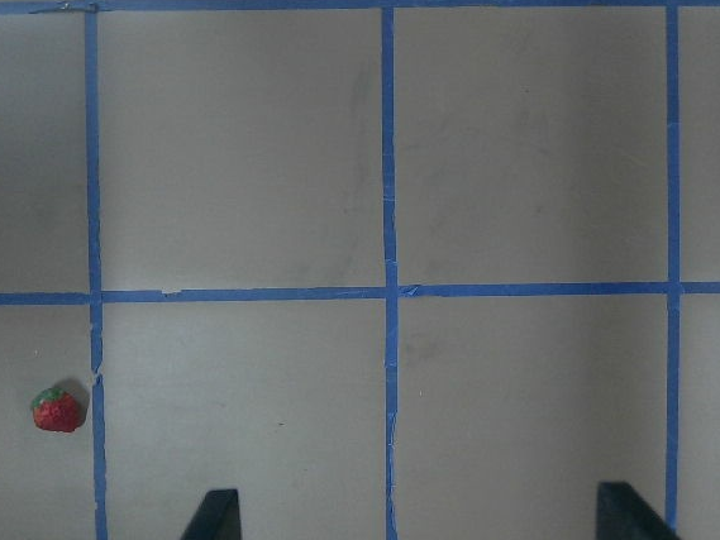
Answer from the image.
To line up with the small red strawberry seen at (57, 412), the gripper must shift left.
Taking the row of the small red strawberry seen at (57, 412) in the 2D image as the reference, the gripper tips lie below it.
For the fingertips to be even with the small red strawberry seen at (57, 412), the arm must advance 296 mm.
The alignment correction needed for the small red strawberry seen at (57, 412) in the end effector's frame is 263 mm to the left and 72 mm down.
